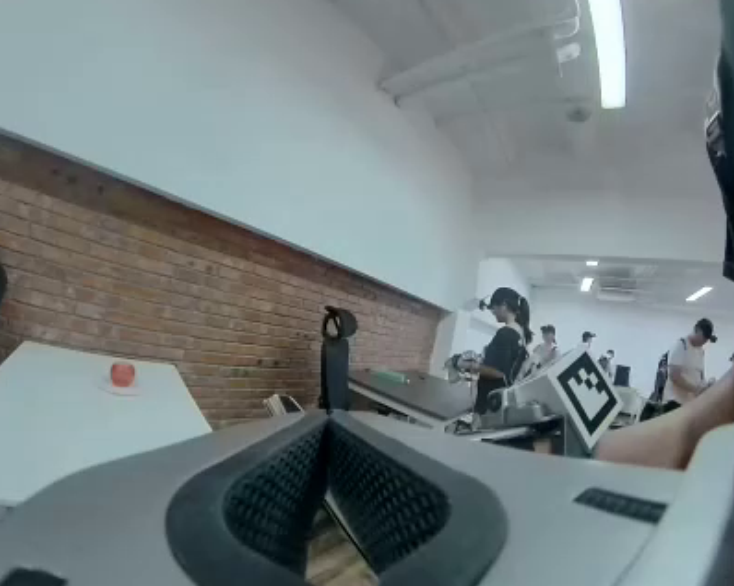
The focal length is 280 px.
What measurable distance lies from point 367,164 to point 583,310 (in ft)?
17.521

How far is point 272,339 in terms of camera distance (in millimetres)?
1449

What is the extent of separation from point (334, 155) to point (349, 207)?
317 mm

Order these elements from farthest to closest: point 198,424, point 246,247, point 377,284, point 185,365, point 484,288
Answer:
point 484,288 > point 377,284 > point 246,247 > point 185,365 > point 198,424

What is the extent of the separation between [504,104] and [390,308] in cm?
208.0

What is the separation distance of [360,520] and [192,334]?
50.73 inches

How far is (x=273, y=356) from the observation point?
1.473 metres

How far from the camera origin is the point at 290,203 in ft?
4.230

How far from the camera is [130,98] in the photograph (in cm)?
65.9

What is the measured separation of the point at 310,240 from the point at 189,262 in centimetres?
61.7

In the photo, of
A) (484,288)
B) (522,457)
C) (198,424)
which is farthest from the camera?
(484,288)

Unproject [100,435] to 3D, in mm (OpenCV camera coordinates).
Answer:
(-566, 333, 414)

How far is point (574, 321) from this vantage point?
4864mm

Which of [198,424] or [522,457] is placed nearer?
[522,457]

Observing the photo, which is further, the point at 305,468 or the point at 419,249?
the point at 419,249

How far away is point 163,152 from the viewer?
0.802m

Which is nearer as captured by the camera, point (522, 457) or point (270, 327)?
point (522, 457)

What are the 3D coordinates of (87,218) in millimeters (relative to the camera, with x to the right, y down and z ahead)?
(-1041, -270, 715)

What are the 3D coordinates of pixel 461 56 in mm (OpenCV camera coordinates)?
(646, -1455, 1387)

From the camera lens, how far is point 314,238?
1.432 meters

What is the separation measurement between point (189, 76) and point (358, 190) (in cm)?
111.6

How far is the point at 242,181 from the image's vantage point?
1.080 m

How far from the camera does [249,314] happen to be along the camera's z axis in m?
1.329
